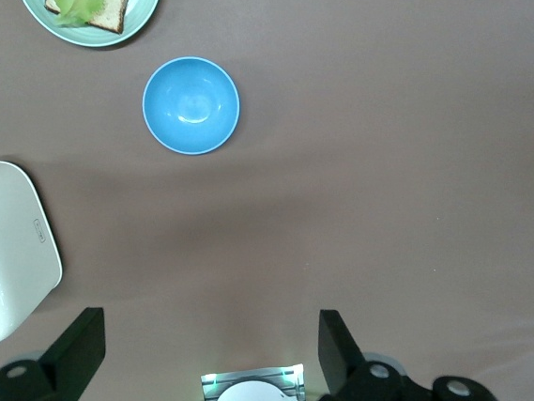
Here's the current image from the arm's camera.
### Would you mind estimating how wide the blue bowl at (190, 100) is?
Around 13.6 centimeters across.

